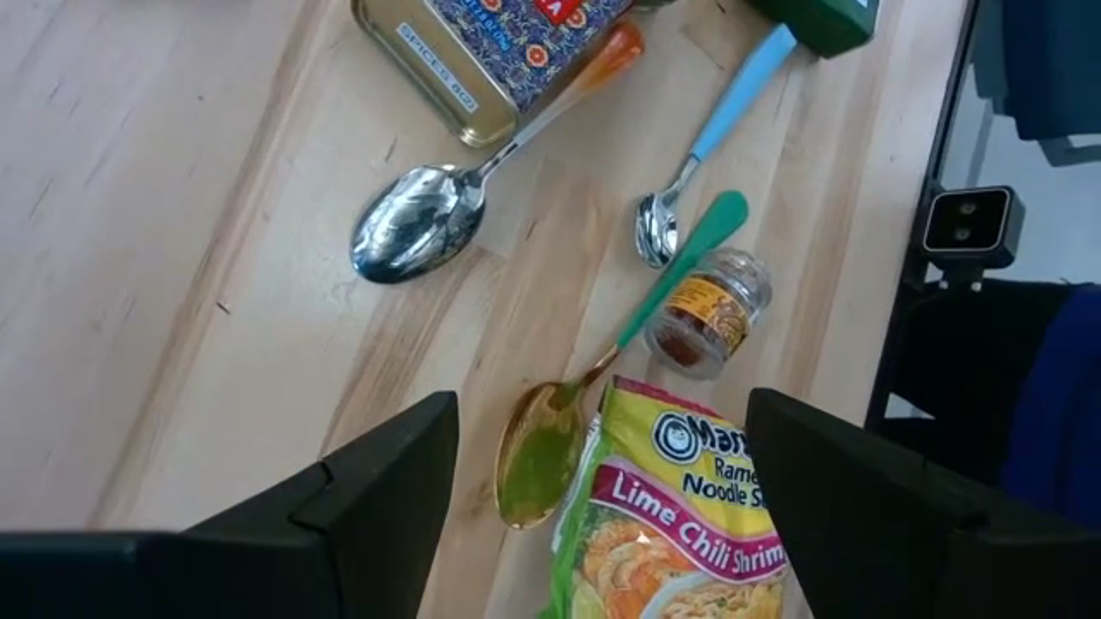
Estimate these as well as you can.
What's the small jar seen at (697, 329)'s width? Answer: 1.4 in
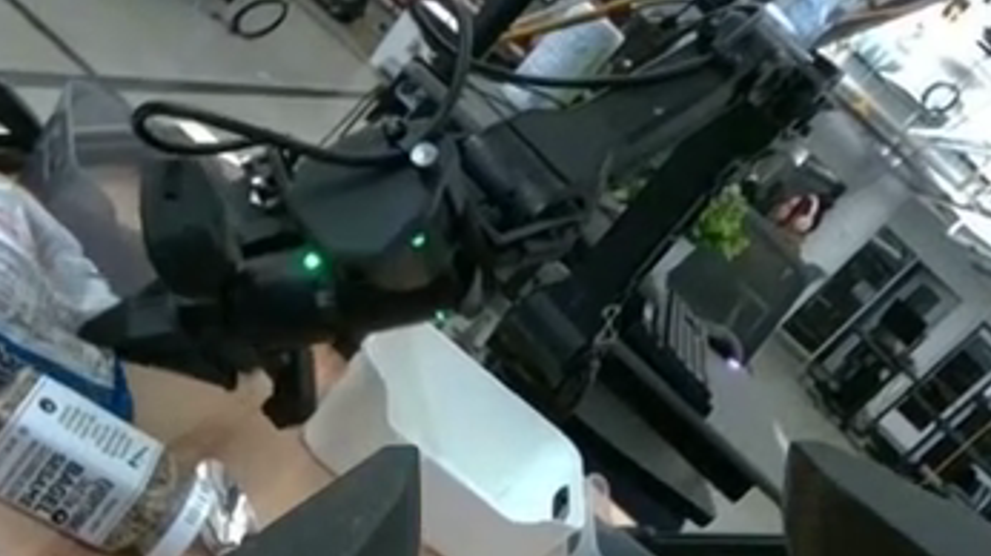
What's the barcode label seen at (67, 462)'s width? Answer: 2.4 in
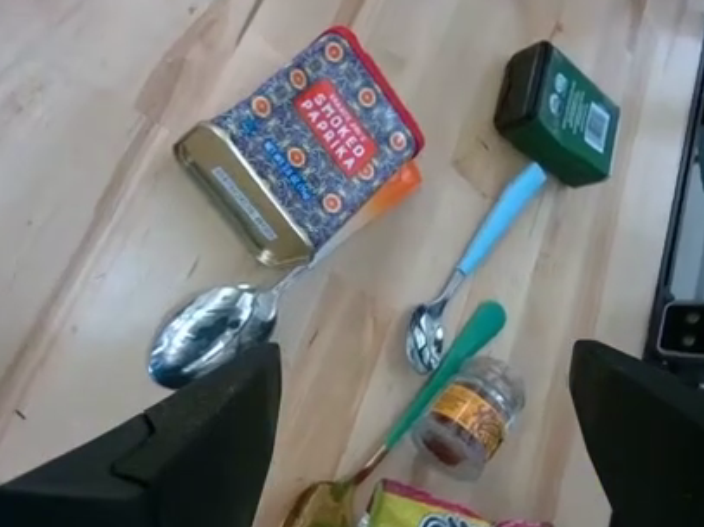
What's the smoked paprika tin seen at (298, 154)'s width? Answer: 2.3 in
